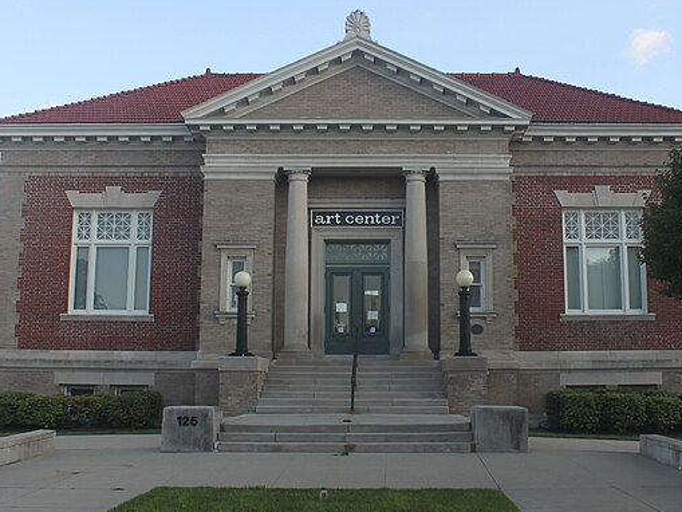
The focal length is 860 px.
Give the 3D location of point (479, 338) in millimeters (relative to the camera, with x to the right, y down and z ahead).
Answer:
(3496, 2085, 21728)

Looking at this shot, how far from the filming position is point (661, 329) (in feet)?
74.8

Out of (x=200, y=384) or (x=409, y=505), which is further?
(x=200, y=384)

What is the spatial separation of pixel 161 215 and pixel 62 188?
286 centimetres

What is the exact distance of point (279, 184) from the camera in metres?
23.3

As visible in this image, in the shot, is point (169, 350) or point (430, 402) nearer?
point (430, 402)

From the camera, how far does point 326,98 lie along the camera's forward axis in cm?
2264

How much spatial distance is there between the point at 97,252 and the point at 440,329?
31.6ft

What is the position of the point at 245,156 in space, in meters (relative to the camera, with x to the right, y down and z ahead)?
(-2.46, -2.59, 22.38)

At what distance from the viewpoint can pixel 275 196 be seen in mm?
23201

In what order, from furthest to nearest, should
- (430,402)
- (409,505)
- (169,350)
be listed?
(169,350) > (430,402) > (409,505)

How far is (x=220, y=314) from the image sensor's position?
21.8 metres

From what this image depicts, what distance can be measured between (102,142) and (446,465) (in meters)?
14.7

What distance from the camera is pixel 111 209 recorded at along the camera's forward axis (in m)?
24.0

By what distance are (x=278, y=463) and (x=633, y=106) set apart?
16269 mm

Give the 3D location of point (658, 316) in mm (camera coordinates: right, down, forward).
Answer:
(8528, 1638, 22838)

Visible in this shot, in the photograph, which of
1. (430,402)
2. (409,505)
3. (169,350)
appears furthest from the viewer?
(169,350)

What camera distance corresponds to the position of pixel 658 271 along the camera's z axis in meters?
14.8

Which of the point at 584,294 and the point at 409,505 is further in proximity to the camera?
the point at 584,294

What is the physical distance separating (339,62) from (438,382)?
344 inches

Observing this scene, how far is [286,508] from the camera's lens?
964 cm

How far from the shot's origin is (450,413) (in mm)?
18974

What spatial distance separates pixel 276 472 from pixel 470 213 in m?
11.1
